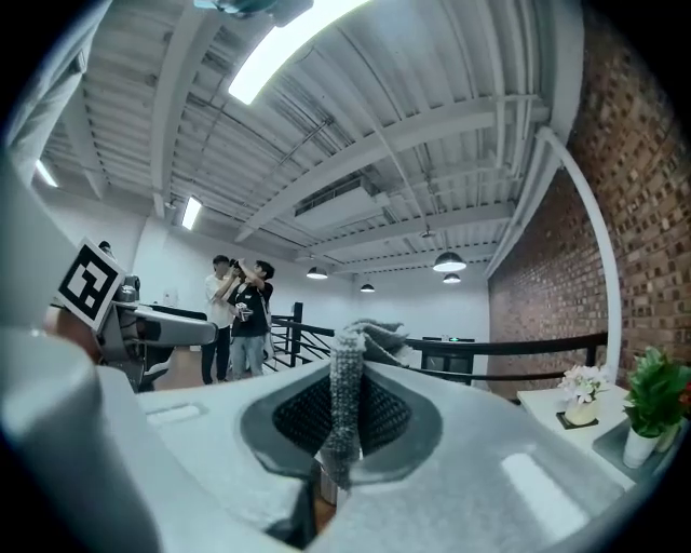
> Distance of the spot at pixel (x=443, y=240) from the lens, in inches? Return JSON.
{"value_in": 151.0}
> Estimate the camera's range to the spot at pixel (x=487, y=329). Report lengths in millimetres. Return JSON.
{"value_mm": 4634}
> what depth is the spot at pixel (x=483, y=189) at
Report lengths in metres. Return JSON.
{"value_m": 1.926}
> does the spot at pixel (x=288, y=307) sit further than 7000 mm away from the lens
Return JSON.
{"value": false}
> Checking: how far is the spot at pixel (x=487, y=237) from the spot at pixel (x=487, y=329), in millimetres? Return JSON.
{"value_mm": 3511}
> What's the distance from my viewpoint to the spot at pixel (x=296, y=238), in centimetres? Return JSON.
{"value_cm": 432.1}
